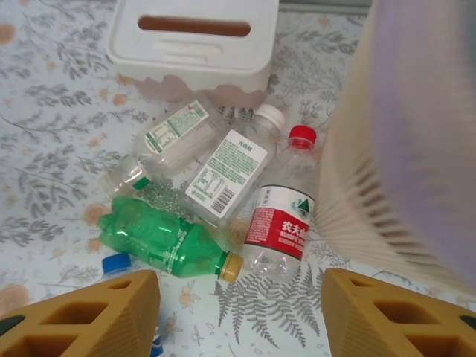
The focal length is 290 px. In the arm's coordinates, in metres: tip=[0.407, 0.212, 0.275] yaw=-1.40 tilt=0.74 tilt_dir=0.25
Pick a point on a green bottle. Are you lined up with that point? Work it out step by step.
Green bottle: at (177, 247)
Spot straight below the gripper: (256, 269)
Offset right in the image ≈ -0.079 m
Offset up in the image ≈ 0.022 m
Image right, in the arm's axes = (cos(yaw), sin(yaw)) = (cos(-1.40), sin(-1.40)) = (0.170, -0.985)
Image up, in the arm's axes = (-sin(yaw), cos(yaw)) = (0.985, 0.170)
Move = offset right · image right + offset up · image up = -0.079 · (0.170, -0.985) + 0.022 · (0.985, 0.170) = (0.008, 0.082) m
New position = tip + move = (0.407, 0.212) + (0.008, 0.082) = (0.415, 0.294) m
Length of the move = √(0.008² + 0.082²) = 0.082 m
Lined up (within 0.02 m)? 0.082 ≥ 0.02, so no
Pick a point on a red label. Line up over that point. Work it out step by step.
Red label: at (275, 230)
Spot straight below the gripper: (256, 269)
Offset right in the image ≈ 0.020 m
Offset up in the image ≈ 0.037 m
Image right, in the arm's axes = (cos(yaw), sin(yaw)) = (cos(-1.40), sin(-1.40)) = (0.170, -0.985)
Image up, in the arm's axes = (-sin(yaw), cos(yaw)) = (0.985, 0.170)
Move = offset right · image right + offset up · image up = 0.020 · (0.170, -0.985) + 0.037 · (0.985, 0.170) = (0.040, -0.013) m
New position = tip + move = (0.407, 0.212) + (0.040, -0.013) = (0.447, 0.199) m
Length of the move = √(0.040² + (-0.013)²) = 0.042 m
Lined up already (within 0.02 m)? 0.042 ≥ 0.02, so no
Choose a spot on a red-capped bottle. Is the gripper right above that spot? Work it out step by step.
Red-capped bottle: at (273, 248)
Spot straight below the gripper: (256, 269)
Offset right in the image ≈ 0.018 m
Offset up in the image ≈ 0.019 m
Image right, in the arm's axes = (cos(yaw), sin(yaw)) = (cos(-1.40), sin(-1.40)) = (0.170, -0.985)
Image up, in the arm's axes = (-sin(yaw), cos(yaw)) = (0.985, 0.170)
Move = offset right · image right + offset up · image up = 0.018 · (0.170, -0.985) + 0.019 · (0.985, 0.170) = (0.022, -0.014) m
New position = tip + move = (0.407, 0.212) + (0.022, -0.014) = (0.429, 0.198) m
Length of the move = √(0.022² + (-0.014)²) = 0.026 m
Lined up (within 0.02 m)? 0.026 ≥ 0.02, so no
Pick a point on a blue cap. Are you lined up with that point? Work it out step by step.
Blue cap: at (116, 262)
Spot straight below the gripper: (256, 269)
Offset right in the image ≈ -0.154 m
Offset up in the image ≈ 0.008 m
Image right, in the arm's axes = (cos(yaw), sin(yaw)) = (cos(-1.40), sin(-1.40)) = (0.170, -0.985)
Image up, in the arm's axes = (-sin(yaw), cos(yaw)) = (0.985, 0.170)
Move = offset right · image right + offset up · image up = -0.154 · (0.170, -0.985) + 0.008 · (0.985, 0.170) = (-0.018, 0.153) m
New position = tip + move = (0.407, 0.212) + (-0.018, 0.153) = (0.389, 0.365) m
Length of the move = √((-0.018)² + 0.153²) = 0.154 m
Lined up (within 0.02 m)? 0.154 ≥ 0.02, so no
